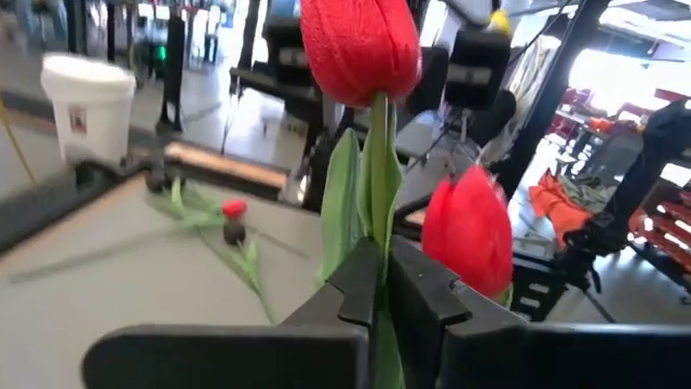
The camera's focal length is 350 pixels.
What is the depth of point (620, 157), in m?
2.53
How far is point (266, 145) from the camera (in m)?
3.43
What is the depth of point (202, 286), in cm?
47.9
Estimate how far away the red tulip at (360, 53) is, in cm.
10.5
